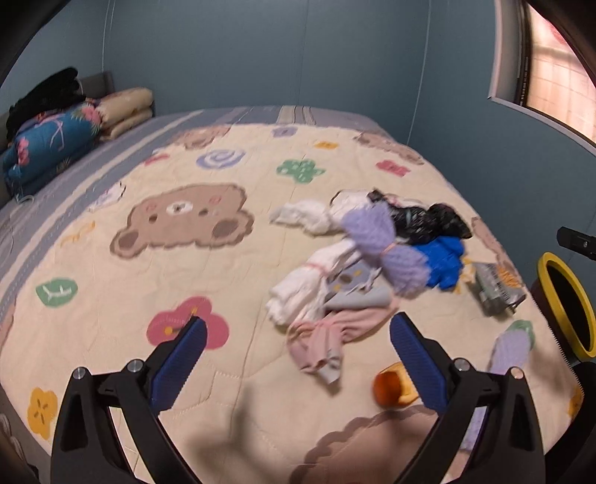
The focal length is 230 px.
Question: Of the spot at <217, 394> and the spot at <310, 322>, which is a longer way from the camera?
A) the spot at <217, 394> B) the spot at <310, 322>
Answer: B) the spot at <310, 322>

Question: Of the spot at <430, 295> and the spot at <363, 411>, which is a longer way from the camera?
A) the spot at <363, 411> B) the spot at <430, 295>
Answer: B) the spot at <430, 295>

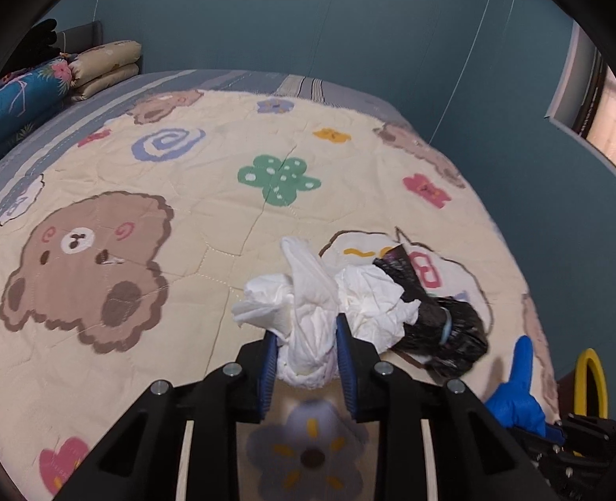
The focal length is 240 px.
Question: Of the spot at <336, 356> and the spot at <446, 124>, which is a longer way from the camera?
A) the spot at <336, 356> B) the spot at <446, 124>
Answer: B) the spot at <446, 124>

Question: Of the spot at <266, 127> and the spot at <153, 415>, which is a longer way from the camera?
A) the spot at <153, 415> B) the spot at <266, 127>
Answer: B) the spot at <266, 127>

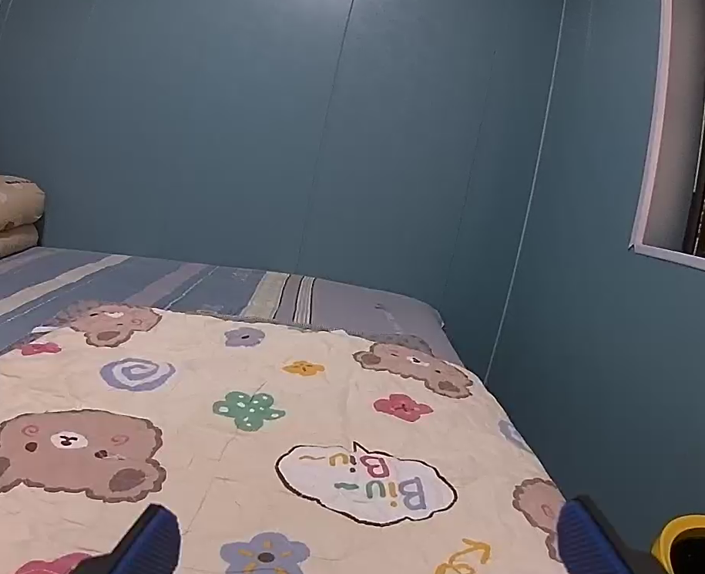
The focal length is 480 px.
Question: Of the spot at <41, 251> and the spot at <306, 524>, which is a longer way from the camera?
A) the spot at <306, 524> B) the spot at <41, 251>
Answer: B) the spot at <41, 251>

Question: Of the spot at <401, 490> and the spot at <448, 75>, which is a longer way from the camera?
A) the spot at <401, 490> B) the spot at <448, 75>
Answer: B) the spot at <448, 75>

